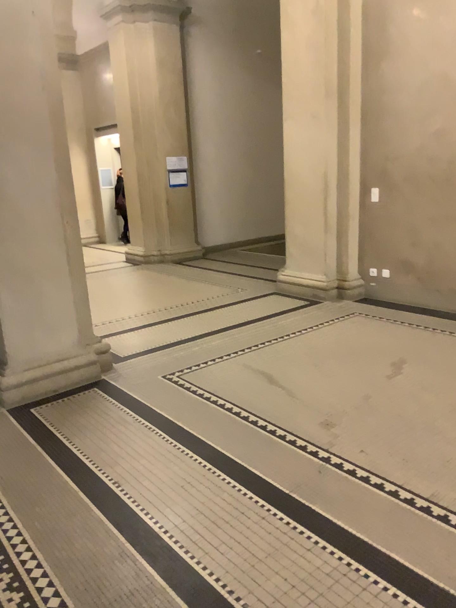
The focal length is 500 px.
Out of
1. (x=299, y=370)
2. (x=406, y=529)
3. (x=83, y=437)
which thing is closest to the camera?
(x=406, y=529)

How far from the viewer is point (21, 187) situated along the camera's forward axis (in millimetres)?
3369

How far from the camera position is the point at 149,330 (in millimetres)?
4824

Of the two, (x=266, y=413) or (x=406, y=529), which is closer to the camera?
(x=406, y=529)

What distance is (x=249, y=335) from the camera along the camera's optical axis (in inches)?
180

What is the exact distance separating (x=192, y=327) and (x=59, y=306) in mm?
1463

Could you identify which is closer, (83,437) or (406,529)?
(406,529)

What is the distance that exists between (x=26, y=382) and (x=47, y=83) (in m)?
2.04

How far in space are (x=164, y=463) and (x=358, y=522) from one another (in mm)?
1037

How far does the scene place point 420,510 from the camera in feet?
7.11

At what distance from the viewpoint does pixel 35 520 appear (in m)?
2.23

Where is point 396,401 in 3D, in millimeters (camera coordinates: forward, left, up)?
(3213, -1089, -668)

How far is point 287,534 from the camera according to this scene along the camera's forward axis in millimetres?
2066

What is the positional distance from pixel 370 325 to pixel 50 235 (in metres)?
2.90

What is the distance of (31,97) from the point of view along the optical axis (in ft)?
10.8

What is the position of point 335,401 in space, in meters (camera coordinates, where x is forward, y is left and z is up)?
(3.26, -0.70, -0.68)

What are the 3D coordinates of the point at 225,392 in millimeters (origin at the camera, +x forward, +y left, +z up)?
(3461, 9, -654)

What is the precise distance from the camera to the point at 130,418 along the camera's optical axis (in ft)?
10.5

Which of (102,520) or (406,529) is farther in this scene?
(102,520)

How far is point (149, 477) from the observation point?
2518 millimetres

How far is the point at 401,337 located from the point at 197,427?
2.20 metres

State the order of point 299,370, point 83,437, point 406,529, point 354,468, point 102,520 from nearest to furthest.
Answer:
point 406,529 < point 102,520 < point 354,468 < point 83,437 < point 299,370

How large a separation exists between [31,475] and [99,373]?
1306 millimetres
